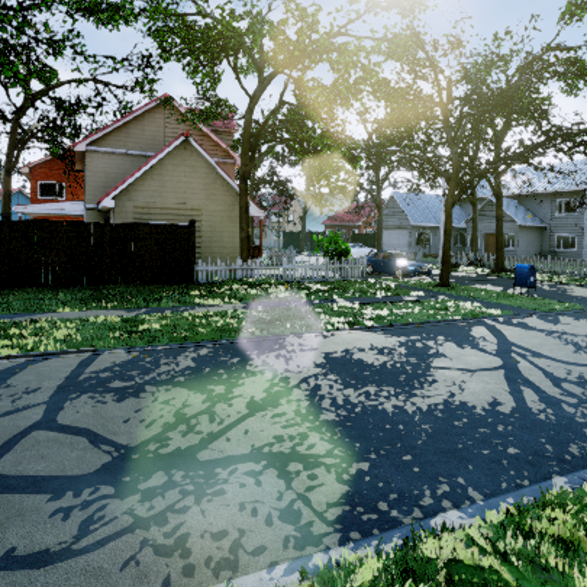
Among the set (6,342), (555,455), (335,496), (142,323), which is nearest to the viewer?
(335,496)

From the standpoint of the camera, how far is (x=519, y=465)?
4907mm

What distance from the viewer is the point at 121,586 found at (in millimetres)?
3295

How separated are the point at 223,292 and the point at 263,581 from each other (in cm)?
1351

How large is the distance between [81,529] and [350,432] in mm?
2920

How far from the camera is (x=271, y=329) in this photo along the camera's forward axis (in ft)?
35.9

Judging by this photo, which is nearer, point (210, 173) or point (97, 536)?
point (97, 536)

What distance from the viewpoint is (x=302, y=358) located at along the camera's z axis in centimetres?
881

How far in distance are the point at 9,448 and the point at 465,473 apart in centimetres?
470

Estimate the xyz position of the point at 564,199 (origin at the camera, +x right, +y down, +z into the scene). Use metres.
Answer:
(23.18, -8.14, 38.25)

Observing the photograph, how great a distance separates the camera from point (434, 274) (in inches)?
1111

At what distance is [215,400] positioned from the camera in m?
6.58

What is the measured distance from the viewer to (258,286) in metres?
17.9

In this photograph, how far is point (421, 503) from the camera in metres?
4.25

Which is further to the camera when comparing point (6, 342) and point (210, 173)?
point (210, 173)

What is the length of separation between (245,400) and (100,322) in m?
6.19

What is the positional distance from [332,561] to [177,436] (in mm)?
2610

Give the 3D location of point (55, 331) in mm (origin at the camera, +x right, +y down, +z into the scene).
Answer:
(-5000, 739, 10087)

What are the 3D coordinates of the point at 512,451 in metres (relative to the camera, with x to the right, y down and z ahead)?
(2.41, 1.70, 5.21)

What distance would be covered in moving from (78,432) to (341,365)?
14.2 feet

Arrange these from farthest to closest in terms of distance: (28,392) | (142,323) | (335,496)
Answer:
(142,323), (28,392), (335,496)

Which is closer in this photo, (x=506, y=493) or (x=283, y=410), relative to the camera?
(x=506, y=493)

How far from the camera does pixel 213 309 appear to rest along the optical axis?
1337 cm
